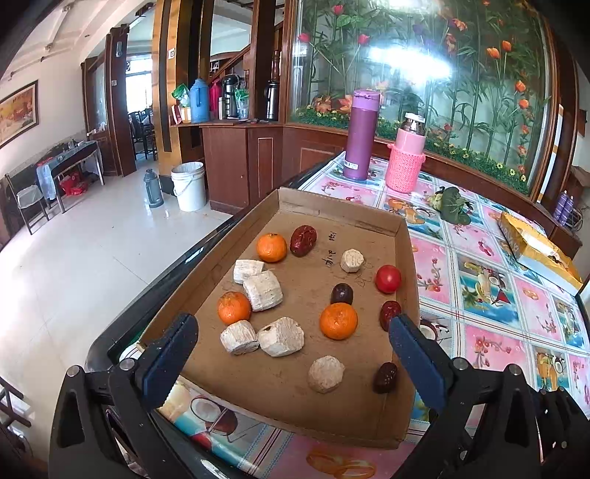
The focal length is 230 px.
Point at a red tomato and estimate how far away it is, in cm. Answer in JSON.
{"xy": [388, 278], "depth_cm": 22.8}
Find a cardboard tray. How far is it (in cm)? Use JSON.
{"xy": [261, 386], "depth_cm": 15.4}
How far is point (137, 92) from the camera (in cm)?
265.9
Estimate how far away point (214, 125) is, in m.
1.351
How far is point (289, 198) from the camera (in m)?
0.357
